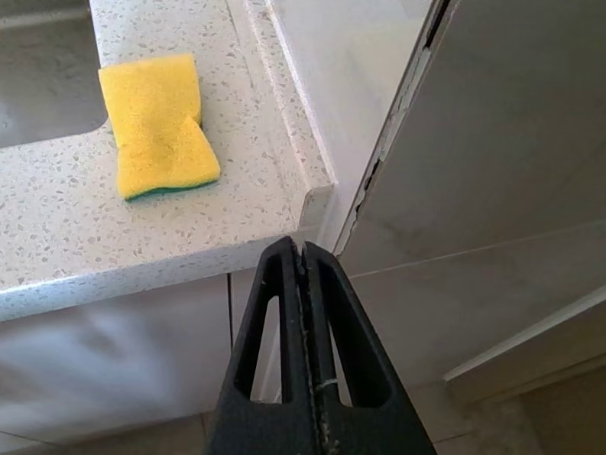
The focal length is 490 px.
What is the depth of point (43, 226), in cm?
29.1
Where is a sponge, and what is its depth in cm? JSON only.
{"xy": [159, 126], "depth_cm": 30.5}
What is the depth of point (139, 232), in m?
0.292
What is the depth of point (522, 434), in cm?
121.3
